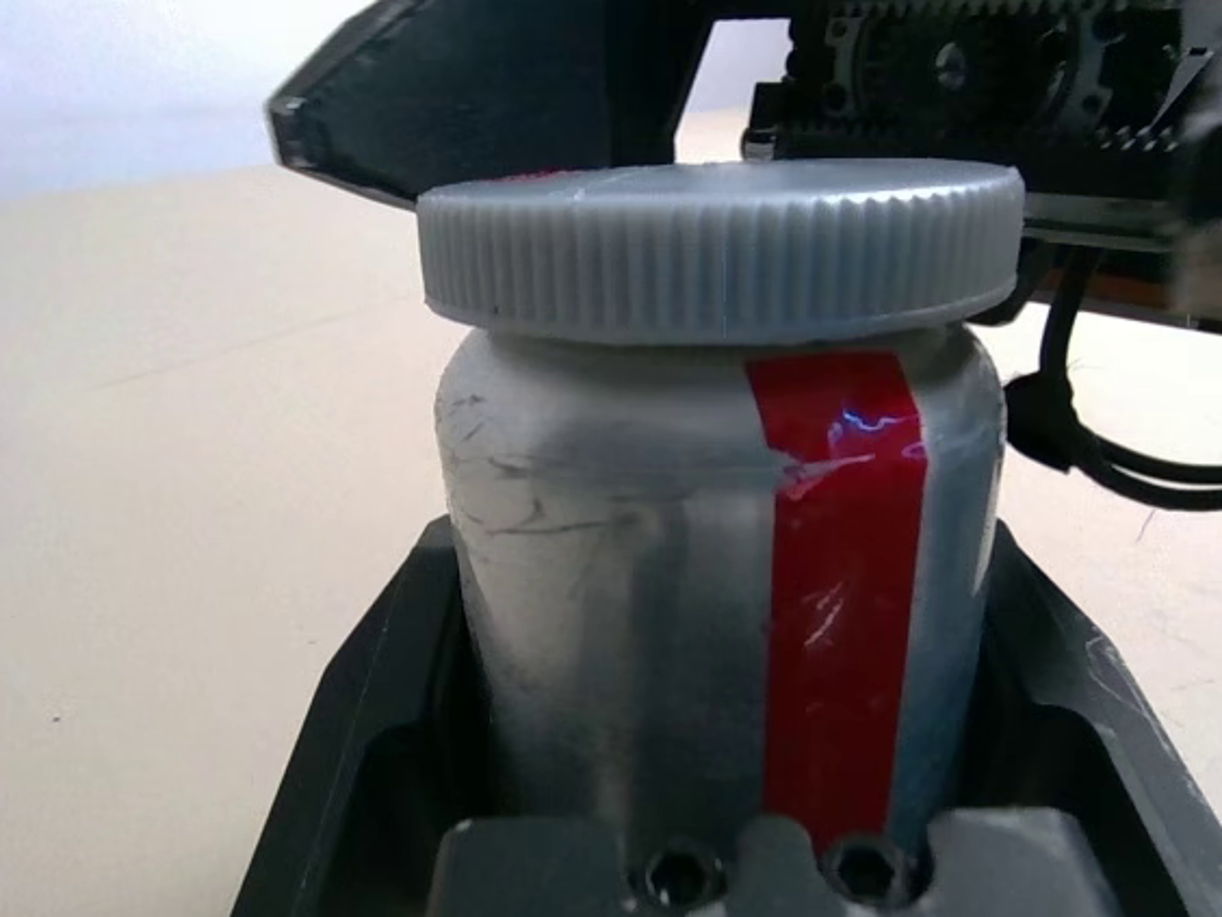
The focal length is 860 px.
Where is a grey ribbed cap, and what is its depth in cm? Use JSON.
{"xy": [802, 250], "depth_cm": 6.4}
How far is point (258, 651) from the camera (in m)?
0.25
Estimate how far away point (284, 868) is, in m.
0.07
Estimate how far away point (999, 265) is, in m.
0.07
